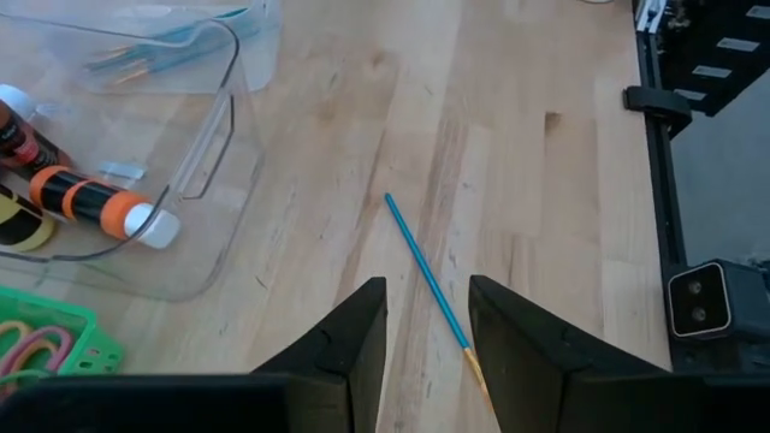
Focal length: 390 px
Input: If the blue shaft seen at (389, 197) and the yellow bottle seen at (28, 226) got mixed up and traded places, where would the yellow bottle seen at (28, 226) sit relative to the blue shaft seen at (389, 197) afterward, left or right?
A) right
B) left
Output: A
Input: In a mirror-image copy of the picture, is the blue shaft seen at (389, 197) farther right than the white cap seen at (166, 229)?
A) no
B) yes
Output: A
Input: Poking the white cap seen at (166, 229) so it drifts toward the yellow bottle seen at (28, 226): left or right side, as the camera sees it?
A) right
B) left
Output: A
